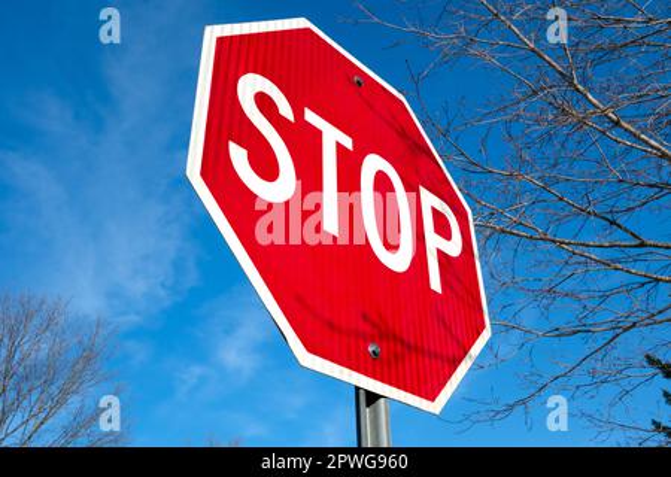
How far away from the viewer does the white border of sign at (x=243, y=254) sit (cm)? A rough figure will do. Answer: about 173 centimeters
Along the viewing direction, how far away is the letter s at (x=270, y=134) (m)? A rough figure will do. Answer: about 1.90 meters
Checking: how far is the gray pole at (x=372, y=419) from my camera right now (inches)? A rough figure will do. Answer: about 72 inches
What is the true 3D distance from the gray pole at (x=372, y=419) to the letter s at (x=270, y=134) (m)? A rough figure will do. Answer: about 0.56 meters
